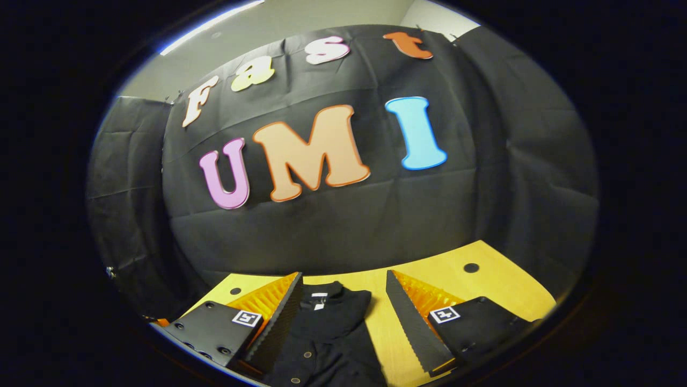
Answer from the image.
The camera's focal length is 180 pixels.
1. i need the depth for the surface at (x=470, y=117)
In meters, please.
I'd estimate 0.440 m.
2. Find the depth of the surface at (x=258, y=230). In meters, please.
Roughly 0.629 m.
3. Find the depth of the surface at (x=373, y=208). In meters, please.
Maybe 0.562 m.
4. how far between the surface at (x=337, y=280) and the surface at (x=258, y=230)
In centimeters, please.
Estimated: 36.0 cm.
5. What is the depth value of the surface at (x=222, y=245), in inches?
Depth: 25.0 in.
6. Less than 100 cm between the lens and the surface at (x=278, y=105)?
Yes.
